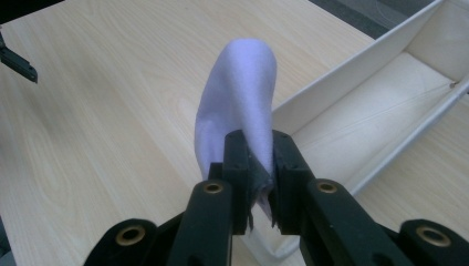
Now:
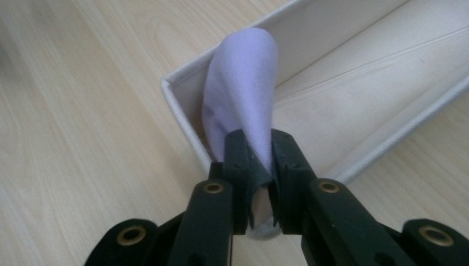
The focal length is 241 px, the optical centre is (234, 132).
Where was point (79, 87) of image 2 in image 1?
[117, 149]
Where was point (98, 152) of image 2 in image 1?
[137, 202]
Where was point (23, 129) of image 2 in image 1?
[72, 185]
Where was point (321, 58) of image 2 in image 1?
[304, 123]
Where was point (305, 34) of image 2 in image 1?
[293, 113]
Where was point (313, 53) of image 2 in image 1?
[299, 122]
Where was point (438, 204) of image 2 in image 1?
hidden
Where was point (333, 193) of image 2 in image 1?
on the gripper
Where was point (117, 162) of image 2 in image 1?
[153, 210]
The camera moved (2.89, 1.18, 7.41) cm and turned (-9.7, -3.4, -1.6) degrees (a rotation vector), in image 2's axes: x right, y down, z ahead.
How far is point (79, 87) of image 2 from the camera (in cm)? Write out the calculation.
Match in image 1: (117, 149)
Lens distortion: small
Corrected for the turn = (117, 149) rotated by (9.7, 3.4, 1.6) degrees = (134, 105)
Shift in x = 134 - 79 = 55 px
Pixels from centre = 134 - 234 = -100 px
Depth = (focal length * move right - pixels from centre * move ahead) / shift = (241 * 2.89 - (-100) * 7.41) / 55 = (696.49 - (-741)) / 55 = 1437.49 / 55 = 26.1 cm
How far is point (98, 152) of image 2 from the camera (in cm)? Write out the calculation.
Match in image 1: (137, 202)
Lens distortion: small
Corrected for the turn = (137, 202) rotated by (9.7, 3.4, 1.6) degrees = (155, 156)
Shift in x = 155 - 98 = 57 px
Pixels from centre = 155 - 234 = -79 px
Depth = (focal length * move right - pixels from centre * move ahead) / shift = (241 * 2.89 - (-79) * 7.41) / 57 = (696.49 - (-585.39)) / 57 = 1281.88 / 57 = 22.5 cm
